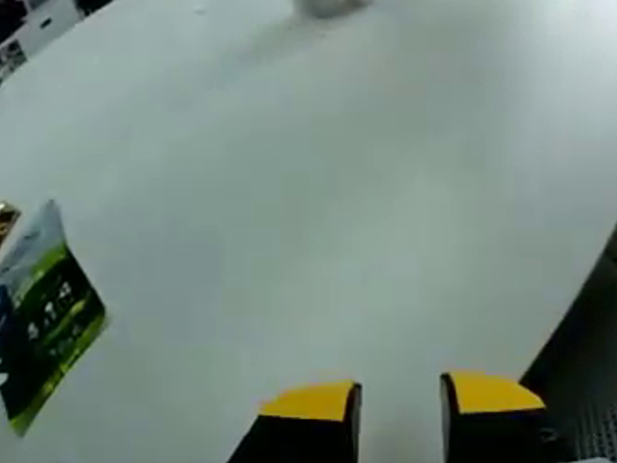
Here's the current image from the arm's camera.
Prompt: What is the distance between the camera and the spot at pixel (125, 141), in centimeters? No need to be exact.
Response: about 31 cm

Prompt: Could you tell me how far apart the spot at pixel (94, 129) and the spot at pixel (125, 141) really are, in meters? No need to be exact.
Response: about 0.07 m

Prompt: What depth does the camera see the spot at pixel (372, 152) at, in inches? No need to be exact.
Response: about 9 in

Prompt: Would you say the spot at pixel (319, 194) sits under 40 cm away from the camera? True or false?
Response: true

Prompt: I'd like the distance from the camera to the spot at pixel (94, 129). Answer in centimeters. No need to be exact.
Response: about 35 cm

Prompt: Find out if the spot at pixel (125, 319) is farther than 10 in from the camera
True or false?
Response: false

